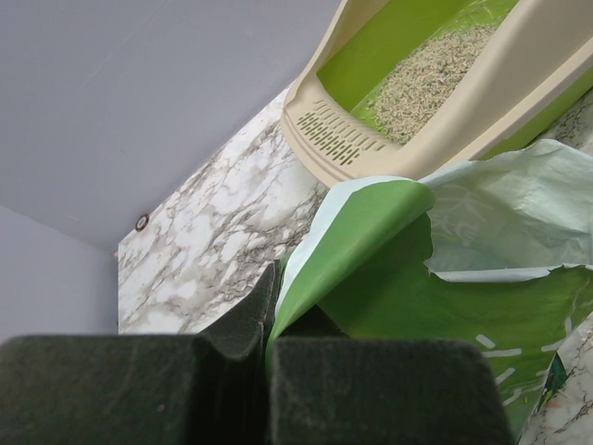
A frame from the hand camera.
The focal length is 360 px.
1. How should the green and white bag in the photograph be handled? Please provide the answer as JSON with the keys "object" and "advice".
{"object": "green and white bag", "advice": "Grip it firmly and keep its open end upright, so that it does not tear or spill anything that may be inside."}
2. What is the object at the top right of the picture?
A litter box
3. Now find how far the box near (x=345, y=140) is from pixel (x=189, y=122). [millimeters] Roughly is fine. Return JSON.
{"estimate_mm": 405}
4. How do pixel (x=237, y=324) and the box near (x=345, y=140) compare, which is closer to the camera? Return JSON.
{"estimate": "pixel (x=237, y=324)"}
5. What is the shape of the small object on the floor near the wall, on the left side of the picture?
The small object is round.
